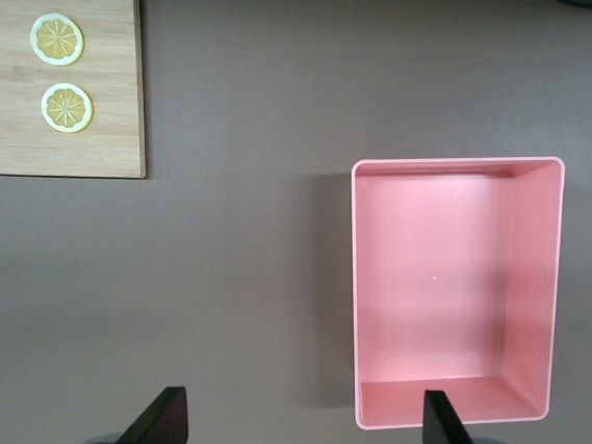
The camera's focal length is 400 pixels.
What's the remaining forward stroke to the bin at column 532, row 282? Looks like 35.3 centimetres.
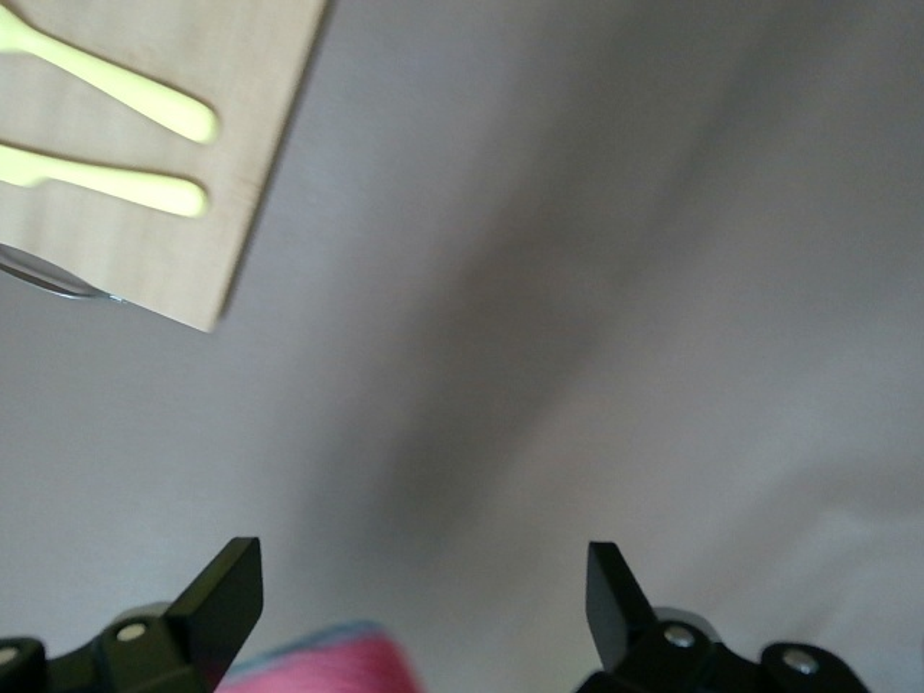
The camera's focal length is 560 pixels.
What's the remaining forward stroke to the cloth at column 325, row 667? Looks like 2.2 centimetres.
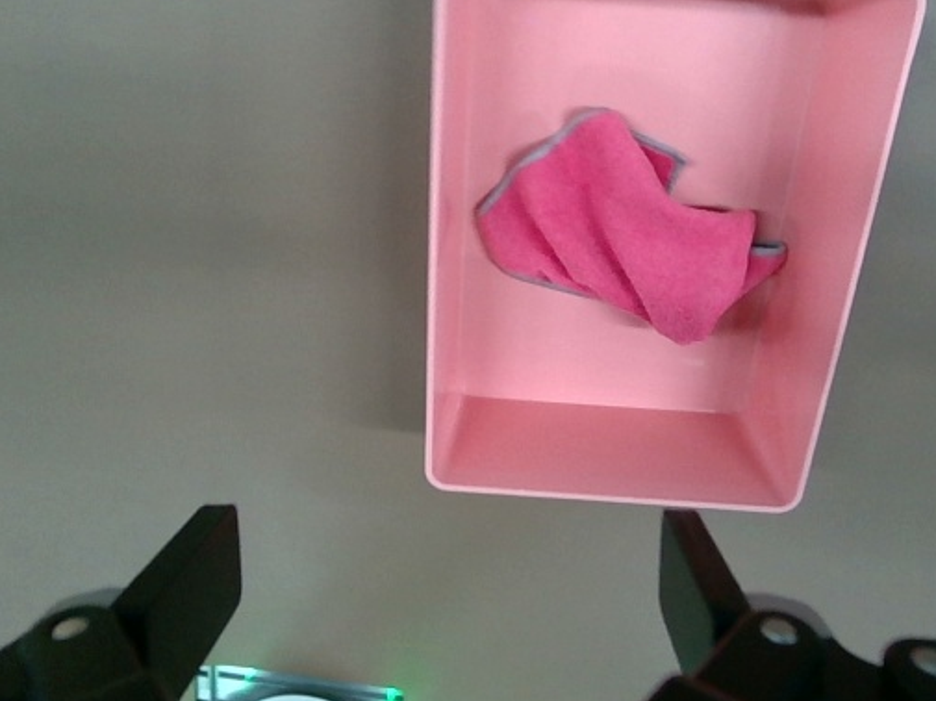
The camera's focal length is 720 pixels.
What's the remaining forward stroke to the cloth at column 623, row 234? Looks like 30.3 centimetres.
